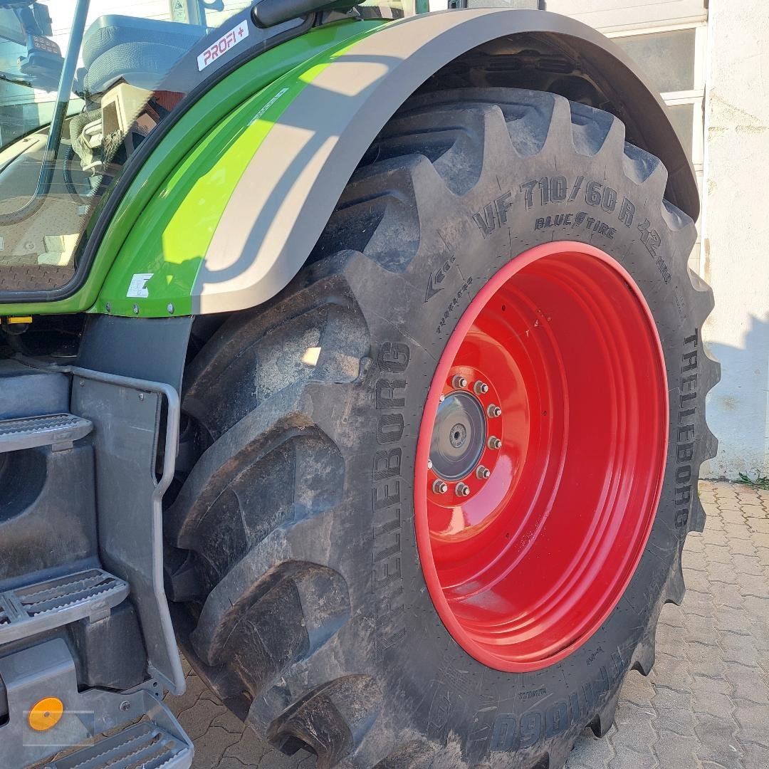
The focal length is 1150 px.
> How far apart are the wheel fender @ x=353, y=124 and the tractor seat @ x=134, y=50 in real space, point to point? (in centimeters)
90.9 centimeters
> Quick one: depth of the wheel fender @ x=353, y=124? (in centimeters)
The wheel fender @ x=353, y=124 sits about 334.0 centimeters away.
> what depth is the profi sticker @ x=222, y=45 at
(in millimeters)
It's about 3849 millimeters away.
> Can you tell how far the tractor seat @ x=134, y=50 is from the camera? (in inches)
It's about 148.3 inches away.
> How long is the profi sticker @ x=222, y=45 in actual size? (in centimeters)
around 21.6 centimeters
